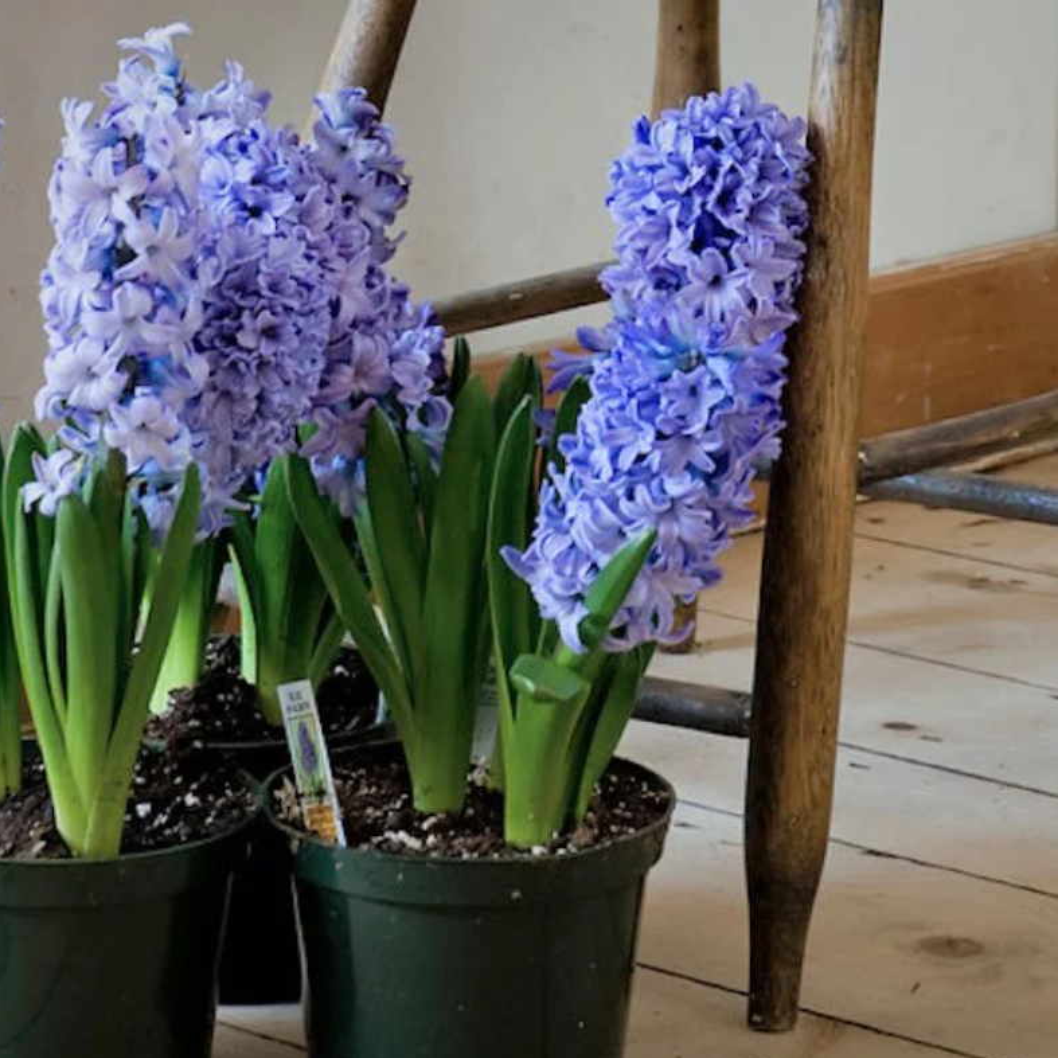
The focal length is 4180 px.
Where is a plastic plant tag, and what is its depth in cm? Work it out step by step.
Pixel: (311, 762)
Opposite edges: (292, 682), (330, 842)
Size in pixels = sqrt((330 - 292)^2 + (842 - 682)^2) = 164 px
Physical size ≈ 6.3 cm
Distance from the camera = focal length * physical size / size in pixels = 4180 * 6.3 / 164 = 160.6 cm
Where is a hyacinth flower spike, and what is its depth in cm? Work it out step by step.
Pixel: (139, 414)
Opposite edges: (78, 851), (186, 31)
Size in pixels = sqrt((186 - 78)^2 + (851 - 31)^2) = 827 px
Physical size ≈ 29.9 cm
Distance from the camera = focal length * physical size / size in pixels = 4180 * 29.9 / 827 = 151.1 cm
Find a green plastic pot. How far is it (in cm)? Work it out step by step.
Pixel: (268, 889)
Opposite edges: (249, 1002), (284, 744)
Size in pixels = sqrt((284 - 249)^2 + (1002 - 744)^2) = 260 px
Physical size ≈ 10.7 cm
Distance from the camera = focal length * physical size / size in pixels = 4180 * 10.7 / 260 = 172.0 cm
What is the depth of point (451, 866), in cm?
155.2
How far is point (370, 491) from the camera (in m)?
1.585
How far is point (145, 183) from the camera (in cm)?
146.2
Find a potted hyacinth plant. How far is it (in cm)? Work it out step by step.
Pixel: (327, 371)
Opposite edges: (239, 1003), (327, 96)
Size in pixels = sqrt((327 - 239)^2 + (1003 - 96)^2) = 911 px
Physical size ≈ 35.0 cm
Distance from the camera = focal length * physical size / size in pixels = 4180 * 35.0 / 911 = 160.6 cm
